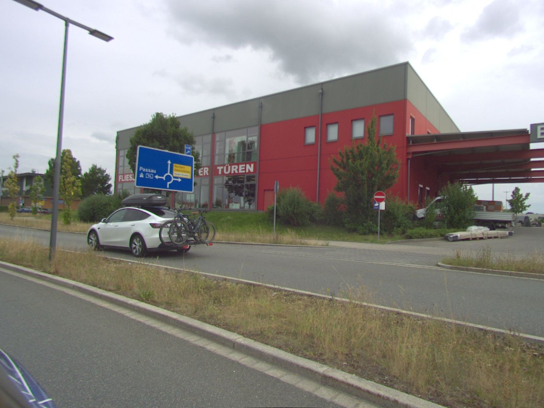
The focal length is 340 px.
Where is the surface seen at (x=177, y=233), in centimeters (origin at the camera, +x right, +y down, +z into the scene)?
(-269, 81, 982)

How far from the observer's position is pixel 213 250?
33.1 ft

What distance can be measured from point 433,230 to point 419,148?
7184 millimetres

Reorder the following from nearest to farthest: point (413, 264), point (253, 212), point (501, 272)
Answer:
point (501, 272) → point (413, 264) → point (253, 212)

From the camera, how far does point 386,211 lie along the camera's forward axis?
19786 millimetres

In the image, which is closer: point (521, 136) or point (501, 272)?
point (501, 272)

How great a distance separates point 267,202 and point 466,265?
77.4ft

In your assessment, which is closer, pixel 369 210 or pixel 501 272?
pixel 501 272

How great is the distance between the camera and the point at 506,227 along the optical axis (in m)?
20.5

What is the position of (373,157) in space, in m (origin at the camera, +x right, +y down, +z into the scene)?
(5.84, -2.58, 19.25)

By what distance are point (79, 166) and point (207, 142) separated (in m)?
17.4

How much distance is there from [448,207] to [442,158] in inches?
326

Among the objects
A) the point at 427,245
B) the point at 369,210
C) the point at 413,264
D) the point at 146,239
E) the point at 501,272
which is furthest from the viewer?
the point at 369,210

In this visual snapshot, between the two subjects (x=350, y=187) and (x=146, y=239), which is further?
(x=350, y=187)

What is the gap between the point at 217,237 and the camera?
1046 centimetres

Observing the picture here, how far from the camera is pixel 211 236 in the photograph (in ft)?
34.7

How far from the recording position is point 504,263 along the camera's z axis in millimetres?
8295

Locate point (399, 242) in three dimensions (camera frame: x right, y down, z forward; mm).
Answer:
(6359, 1876, 16679)

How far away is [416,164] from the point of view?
25.8 metres

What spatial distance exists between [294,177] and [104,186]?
43734mm

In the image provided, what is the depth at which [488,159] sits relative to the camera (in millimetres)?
24840

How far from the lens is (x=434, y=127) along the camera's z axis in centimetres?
3028

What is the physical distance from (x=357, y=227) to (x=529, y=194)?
1872 inches
